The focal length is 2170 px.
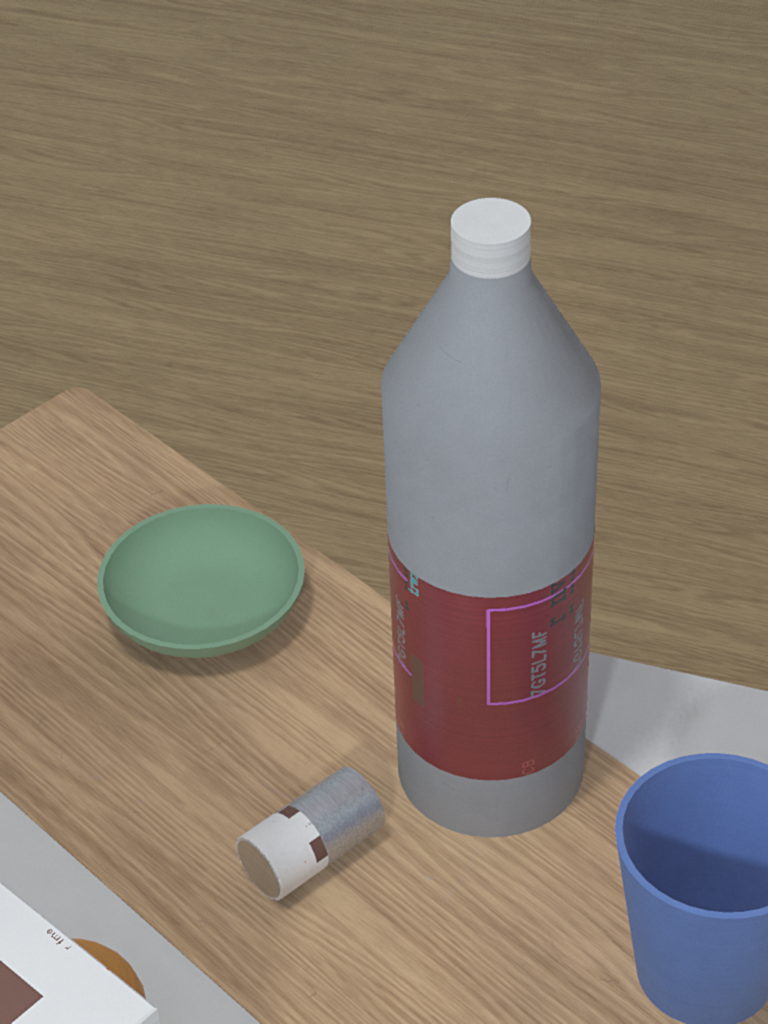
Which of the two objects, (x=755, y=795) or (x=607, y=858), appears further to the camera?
(x=607, y=858)

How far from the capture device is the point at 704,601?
2.147 meters

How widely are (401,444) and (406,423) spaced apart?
12 mm

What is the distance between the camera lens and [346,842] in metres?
0.972

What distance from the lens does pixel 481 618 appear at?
0.898m

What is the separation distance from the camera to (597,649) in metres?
2.103

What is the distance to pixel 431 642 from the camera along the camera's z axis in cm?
92.0

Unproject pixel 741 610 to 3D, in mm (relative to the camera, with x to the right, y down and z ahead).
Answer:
(352, 97, 2136)

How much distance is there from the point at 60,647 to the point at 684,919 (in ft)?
1.250

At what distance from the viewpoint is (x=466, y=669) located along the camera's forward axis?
3.020 ft

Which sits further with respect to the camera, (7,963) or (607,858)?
(607,858)

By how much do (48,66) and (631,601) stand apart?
1259 millimetres

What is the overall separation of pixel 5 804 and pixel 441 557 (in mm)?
271

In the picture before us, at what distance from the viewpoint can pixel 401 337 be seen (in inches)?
97.39

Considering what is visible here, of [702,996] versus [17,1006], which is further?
[702,996]

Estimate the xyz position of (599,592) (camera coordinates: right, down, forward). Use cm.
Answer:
(21.5, 8.0, 216.1)

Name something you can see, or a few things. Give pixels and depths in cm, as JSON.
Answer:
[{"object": "bottle", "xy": [491, 537], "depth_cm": 86.6}, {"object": "cup", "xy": [704, 865], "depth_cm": 93.8}]

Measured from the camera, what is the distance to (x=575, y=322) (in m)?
2.484
